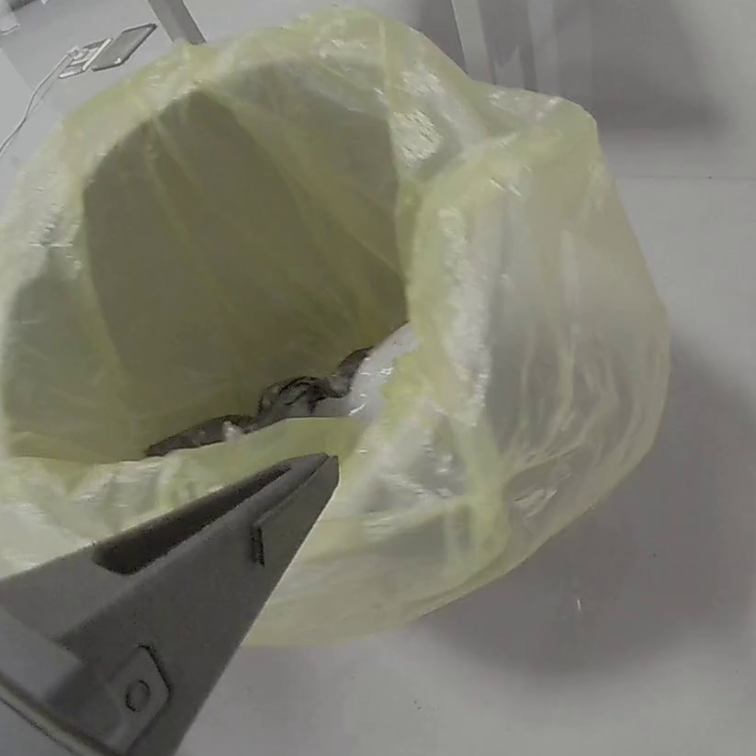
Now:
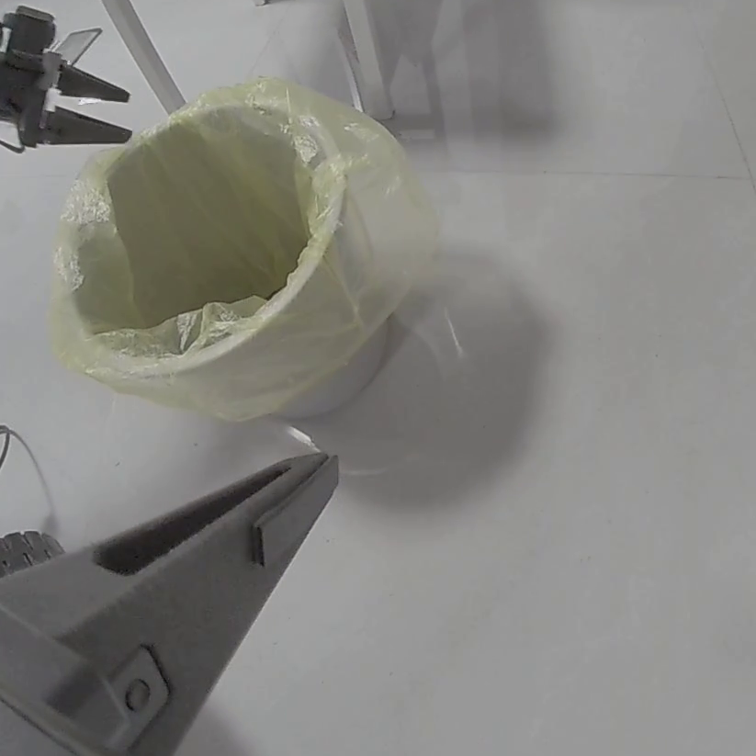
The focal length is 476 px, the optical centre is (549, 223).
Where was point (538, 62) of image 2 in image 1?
[678, 40]
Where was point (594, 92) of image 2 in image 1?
[754, 75]
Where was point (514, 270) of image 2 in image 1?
[688, 315]
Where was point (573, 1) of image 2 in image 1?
out of view
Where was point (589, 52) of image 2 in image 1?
[736, 29]
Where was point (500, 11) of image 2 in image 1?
out of view
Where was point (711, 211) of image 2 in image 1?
out of view
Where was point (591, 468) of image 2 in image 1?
out of view
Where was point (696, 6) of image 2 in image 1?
out of view
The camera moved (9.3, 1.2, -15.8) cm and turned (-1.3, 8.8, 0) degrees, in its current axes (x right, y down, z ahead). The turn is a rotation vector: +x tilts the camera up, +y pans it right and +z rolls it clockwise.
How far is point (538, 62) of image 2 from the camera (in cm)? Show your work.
Match in image 1: (678, 40)
Lens distortion: too large to triangulate
Depth by eye: about 75.3 cm
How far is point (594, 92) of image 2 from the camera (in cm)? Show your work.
Match in image 1: (754, 75)
Lens distortion: too large to triangulate
Depth by eye: about 72.1 cm
